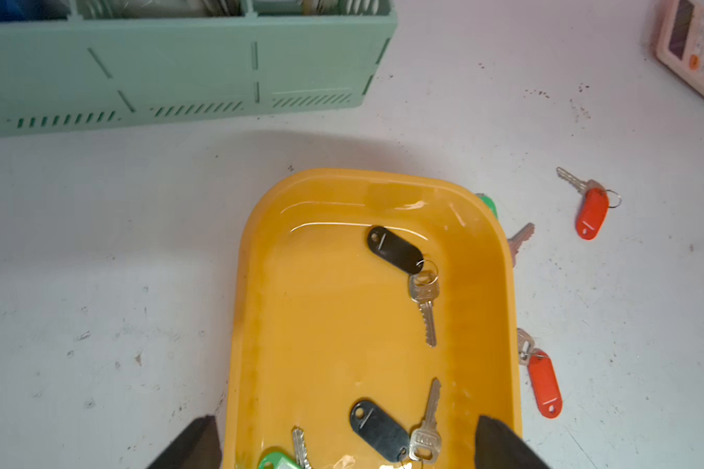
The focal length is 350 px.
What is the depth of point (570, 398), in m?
0.285
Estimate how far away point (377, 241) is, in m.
0.265
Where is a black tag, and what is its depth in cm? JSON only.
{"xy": [385, 243], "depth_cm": 26.5}
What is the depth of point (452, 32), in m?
0.317
